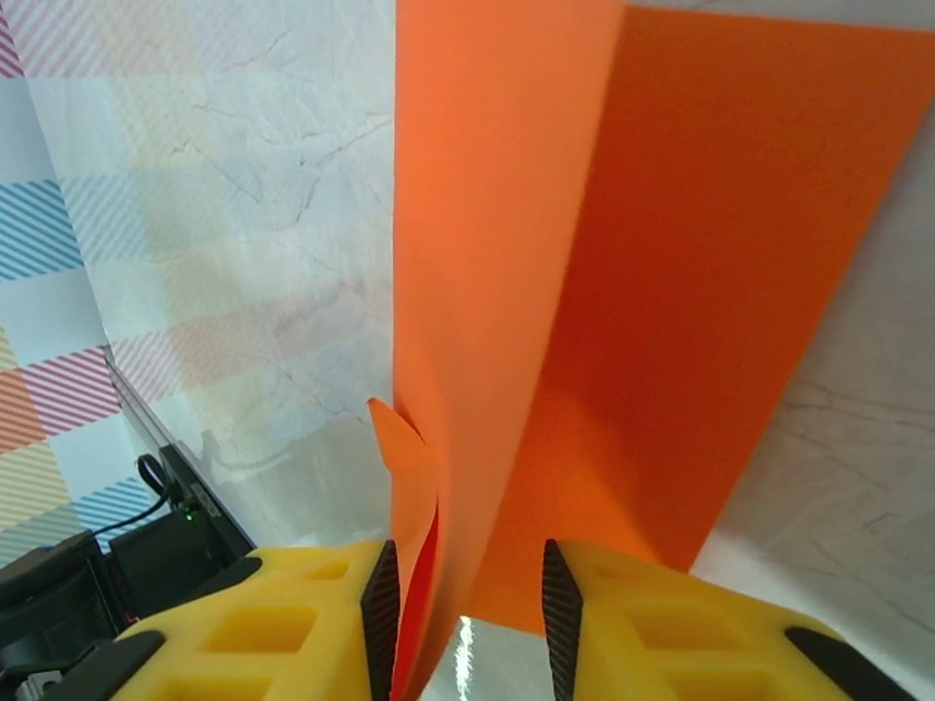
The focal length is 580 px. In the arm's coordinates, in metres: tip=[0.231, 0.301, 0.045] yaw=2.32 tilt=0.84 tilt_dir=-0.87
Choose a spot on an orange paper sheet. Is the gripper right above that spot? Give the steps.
Orange paper sheet: pixel (640, 190)
Spot straight below the gripper: (581, 492)
Offset right in the picture ~ 0.006 m
Offset up in the picture ~ 0.057 m
Picture right, in the arm's axes = (cos(yaw), sin(yaw)) = (cos(2.32), sin(2.32)) = (-0.681, 0.732)
Picture up, in the arm's axes = (-sin(yaw), cos(yaw)) = (-0.732, -0.681)
Move = offset right * picture right + offset up * picture up = 0.006 * (-0.681, 0.732) + 0.057 * (-0.732, -0.681) = (-0.046, -0.034) m
Goal = tip + move = (0.231, 0.301) + (-0.046, -0.034) = (0.185, 0.267) m
Distance to move = sqrt((-0.046)**2 + (-0.034)**2) = 0.057 m
Lined up (within 0.02 m)? 0.057 >= 0.02, so no
